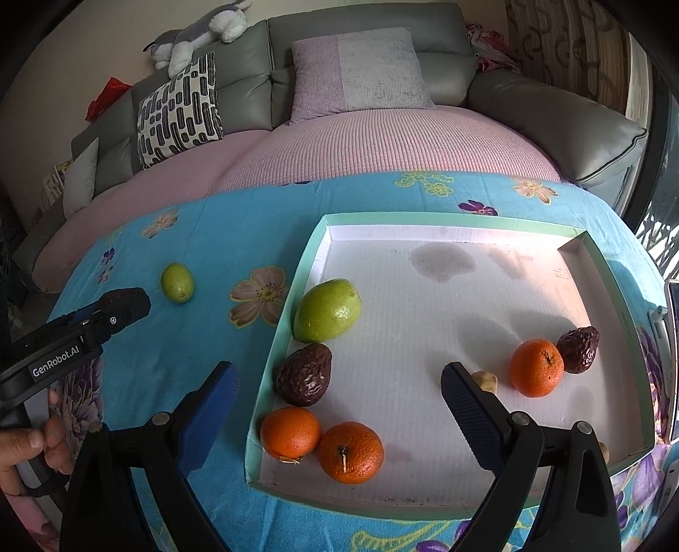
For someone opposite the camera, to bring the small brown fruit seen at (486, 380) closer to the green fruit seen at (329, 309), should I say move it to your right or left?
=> Right.
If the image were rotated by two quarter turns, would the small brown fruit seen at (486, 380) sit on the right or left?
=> Left.
